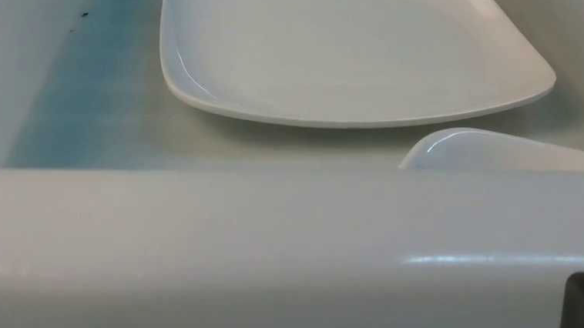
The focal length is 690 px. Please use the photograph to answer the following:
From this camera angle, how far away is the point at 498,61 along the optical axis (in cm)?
47.9

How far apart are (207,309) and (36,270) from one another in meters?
0.028

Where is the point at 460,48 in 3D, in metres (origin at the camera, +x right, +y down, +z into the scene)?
(0.121, -0.083, 0.492)

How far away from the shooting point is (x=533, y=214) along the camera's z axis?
12.6 centimetres

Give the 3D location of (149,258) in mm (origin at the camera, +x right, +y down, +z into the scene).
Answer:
(-23, 15, 117)

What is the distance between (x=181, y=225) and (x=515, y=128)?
33.4 centimetres

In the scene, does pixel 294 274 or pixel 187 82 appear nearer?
pixel 294 274

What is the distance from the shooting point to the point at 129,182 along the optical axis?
130 millimetres

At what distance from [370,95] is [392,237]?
32.2 cm

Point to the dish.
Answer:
[508,150]

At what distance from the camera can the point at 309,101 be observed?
1.405 feet

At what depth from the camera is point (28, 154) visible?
377 millimetres

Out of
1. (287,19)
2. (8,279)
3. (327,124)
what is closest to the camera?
(8,279)

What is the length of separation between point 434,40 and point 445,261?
1.329 ft

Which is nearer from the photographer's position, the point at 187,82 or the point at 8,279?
the point at 8,279

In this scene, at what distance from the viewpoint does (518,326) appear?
12.3 centimetres

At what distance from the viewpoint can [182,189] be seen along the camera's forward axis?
129 millimetres

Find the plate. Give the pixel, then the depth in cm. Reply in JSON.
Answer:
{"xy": [339, 39], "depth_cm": 49.5}

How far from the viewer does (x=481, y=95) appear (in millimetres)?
442
